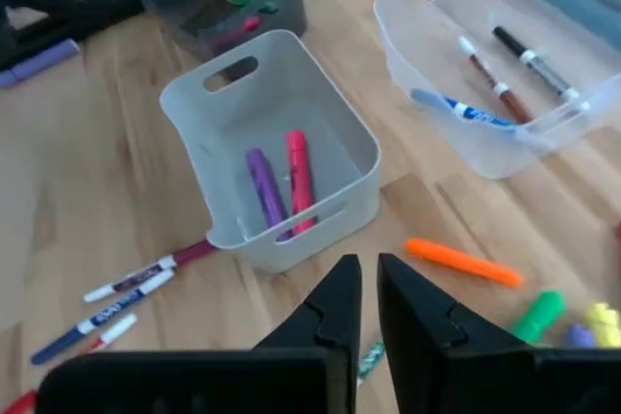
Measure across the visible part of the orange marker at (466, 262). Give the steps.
Physical size: about 8.8 cm
Edge pixels: (407, 243), (522, 281)
Apparent size = sqrt((522 - 407)^2 + (281 - 243)^2) = 121 px
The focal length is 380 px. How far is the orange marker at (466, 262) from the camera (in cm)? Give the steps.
Distance from the camera = focal length * physical size / apparent size = 380 * 8.8 / 121 = 27.6 cm
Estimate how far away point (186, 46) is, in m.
0.482
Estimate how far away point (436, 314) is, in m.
0.069
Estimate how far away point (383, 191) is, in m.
0.347
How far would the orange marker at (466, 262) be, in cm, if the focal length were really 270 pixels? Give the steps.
Distance from the camera = focal length * physical size / apparent size = 270 * 8.8 / 121 = 19.6 cm
